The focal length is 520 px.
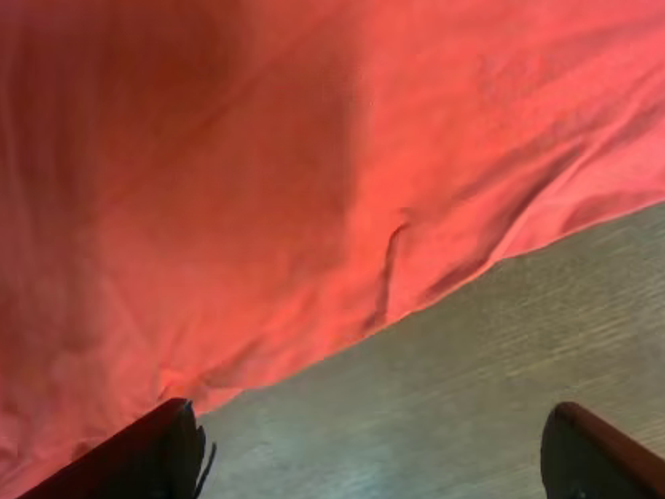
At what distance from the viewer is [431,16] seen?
0.642ft

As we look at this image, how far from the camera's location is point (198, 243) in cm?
28.7

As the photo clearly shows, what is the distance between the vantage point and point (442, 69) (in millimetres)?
200

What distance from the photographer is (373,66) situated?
0.212 meters

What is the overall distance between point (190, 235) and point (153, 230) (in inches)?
1.02

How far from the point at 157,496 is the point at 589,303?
0.181 metres

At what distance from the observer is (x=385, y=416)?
0.270 metres

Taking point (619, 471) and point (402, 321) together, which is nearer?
point (619, 471)

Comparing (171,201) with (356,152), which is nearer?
(356,152)

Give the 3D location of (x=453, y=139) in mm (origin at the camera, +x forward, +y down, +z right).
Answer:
(207, -45, 50)

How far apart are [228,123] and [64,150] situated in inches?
4.57

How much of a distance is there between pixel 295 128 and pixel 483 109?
0.282ft

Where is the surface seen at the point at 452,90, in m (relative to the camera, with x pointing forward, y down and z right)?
(0.201, -0.063, 0.048)

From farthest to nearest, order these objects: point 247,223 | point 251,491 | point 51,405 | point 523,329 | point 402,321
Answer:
point 51,405, point 251,491, point 247,223, point 402,321, point 523,329

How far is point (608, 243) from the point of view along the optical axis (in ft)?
0.635

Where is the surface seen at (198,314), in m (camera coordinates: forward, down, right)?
(0.303, 0.037, -0.076)

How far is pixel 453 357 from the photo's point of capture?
0.788 ft

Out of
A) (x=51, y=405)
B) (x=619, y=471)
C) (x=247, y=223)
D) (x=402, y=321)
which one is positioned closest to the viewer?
(x=619, y=471)

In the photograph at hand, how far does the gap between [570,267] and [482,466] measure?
0.376 feet

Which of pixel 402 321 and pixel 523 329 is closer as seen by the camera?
pixel 523 329

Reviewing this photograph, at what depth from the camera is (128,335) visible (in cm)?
33.5

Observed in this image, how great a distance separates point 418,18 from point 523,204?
0.085m

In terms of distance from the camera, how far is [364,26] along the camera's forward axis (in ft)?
0.685
